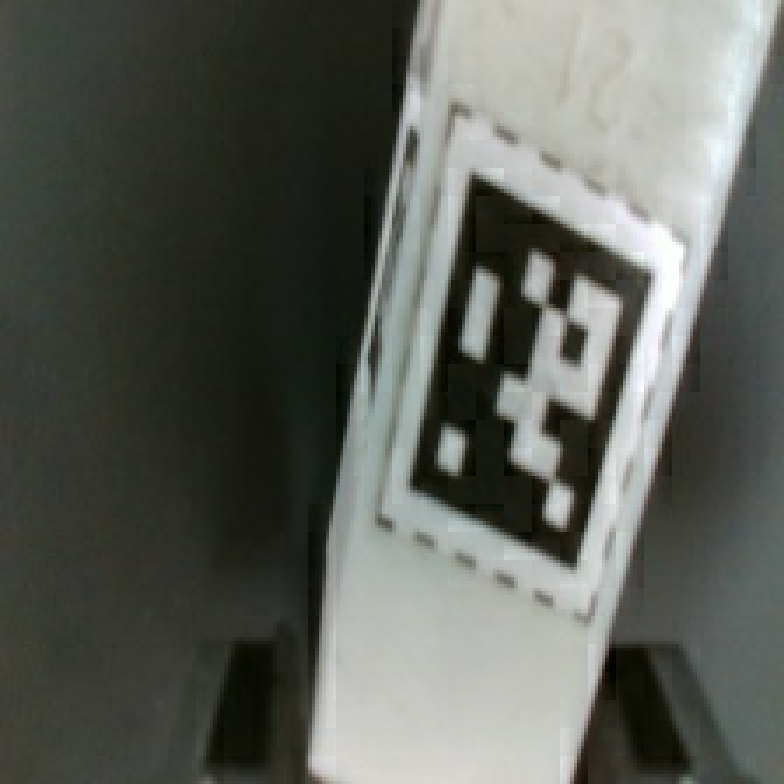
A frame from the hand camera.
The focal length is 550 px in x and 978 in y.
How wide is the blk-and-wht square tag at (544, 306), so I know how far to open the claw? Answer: 28 mm
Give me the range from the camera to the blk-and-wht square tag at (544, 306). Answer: 63 mm
